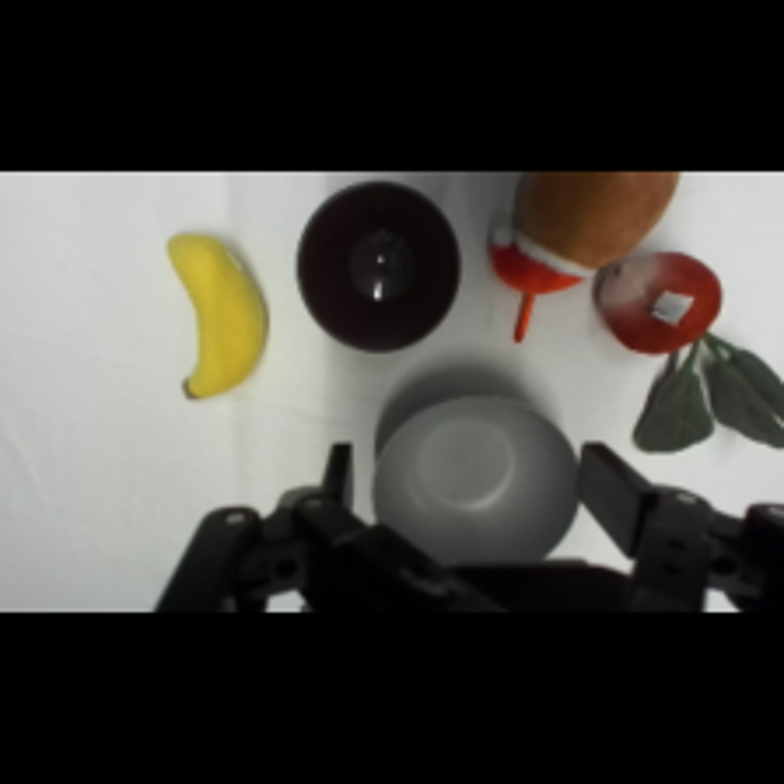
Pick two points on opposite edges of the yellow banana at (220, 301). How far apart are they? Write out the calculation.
Physical size ≈ 12.5 cm
Edges: (211, 235), (232, 387)
Size in pixels = √((232 − 211)² + (387 − 235)²) = 153 px
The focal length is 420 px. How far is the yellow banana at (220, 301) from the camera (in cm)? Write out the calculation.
Depth = focal length × physical size ÷ size in pixels = 420 × 12.5 ÷ 153 = 34.3 cm
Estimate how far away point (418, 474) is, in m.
0.418
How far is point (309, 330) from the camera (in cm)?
38.5
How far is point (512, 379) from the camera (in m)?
0.396
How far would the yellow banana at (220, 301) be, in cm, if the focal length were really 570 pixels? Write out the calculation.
Depth = focal length × physical size ÷ size in pixels = 570 × 12.5 ÷ 153 = 46.6 cm
